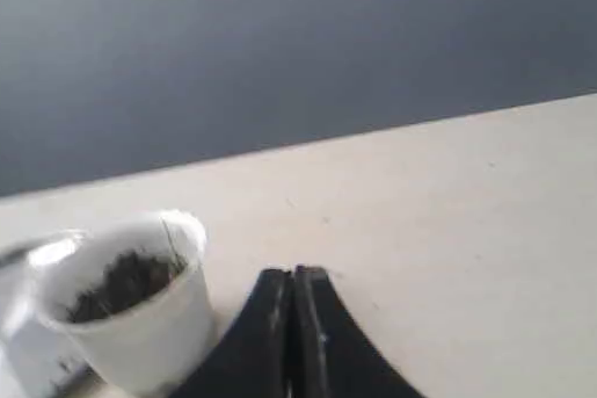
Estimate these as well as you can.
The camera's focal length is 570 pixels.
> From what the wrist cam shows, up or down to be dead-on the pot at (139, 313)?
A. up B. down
B
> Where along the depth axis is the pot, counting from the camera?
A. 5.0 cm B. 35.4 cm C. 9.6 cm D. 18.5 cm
B
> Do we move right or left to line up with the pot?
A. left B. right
A
